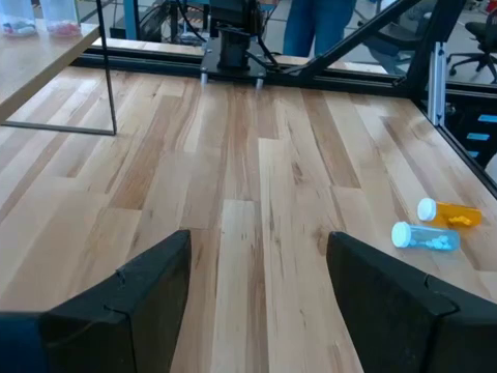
| claw tip to the orange bottle near <436, 211> distance | 34.6 cm |
